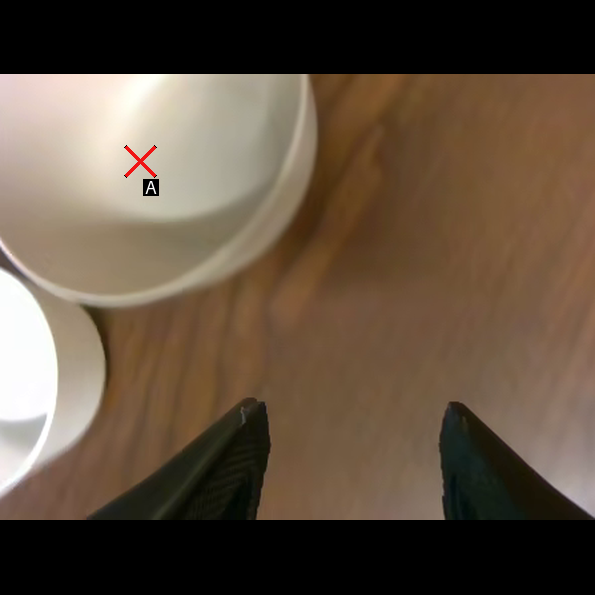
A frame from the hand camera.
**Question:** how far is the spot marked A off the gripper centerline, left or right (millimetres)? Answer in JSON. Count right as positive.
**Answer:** {"right_mm": -125}

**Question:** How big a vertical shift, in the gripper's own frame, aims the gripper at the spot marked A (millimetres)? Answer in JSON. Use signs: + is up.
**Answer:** {"up_mm": 29}

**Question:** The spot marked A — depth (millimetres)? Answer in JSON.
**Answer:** {"estimate_mm": 254}

